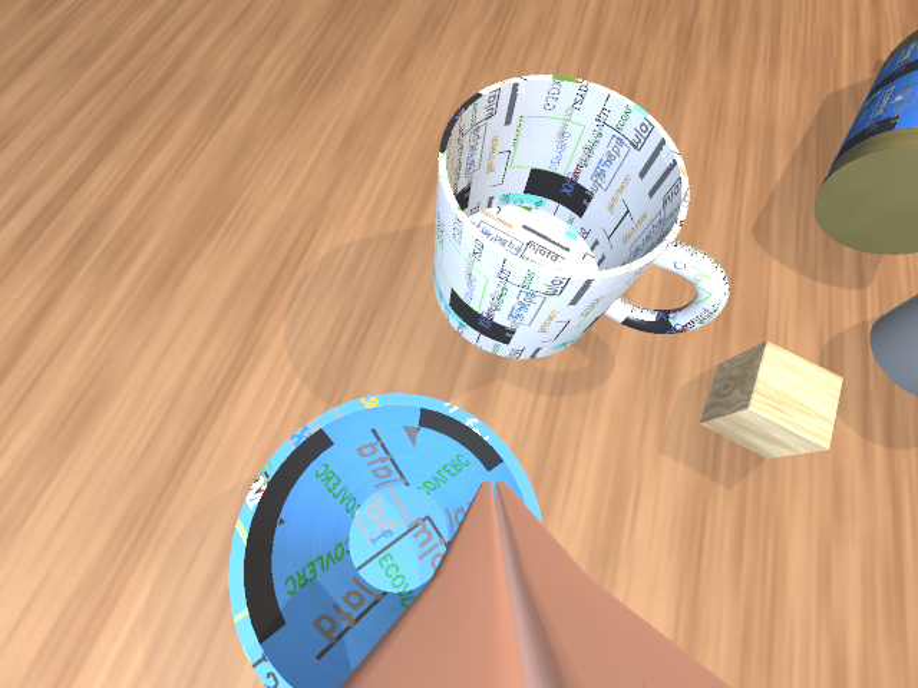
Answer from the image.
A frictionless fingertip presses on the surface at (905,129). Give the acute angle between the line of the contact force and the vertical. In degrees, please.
44°
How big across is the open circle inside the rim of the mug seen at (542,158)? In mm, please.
77 millimeters
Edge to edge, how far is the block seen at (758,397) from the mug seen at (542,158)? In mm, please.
28 millimeters
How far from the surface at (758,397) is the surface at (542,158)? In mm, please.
127 millimeters
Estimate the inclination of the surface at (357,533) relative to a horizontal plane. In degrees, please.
1°
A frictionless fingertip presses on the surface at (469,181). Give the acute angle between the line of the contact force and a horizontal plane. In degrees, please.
0°
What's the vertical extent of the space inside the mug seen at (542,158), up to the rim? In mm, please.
67 millimeters
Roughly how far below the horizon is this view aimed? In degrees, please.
69°
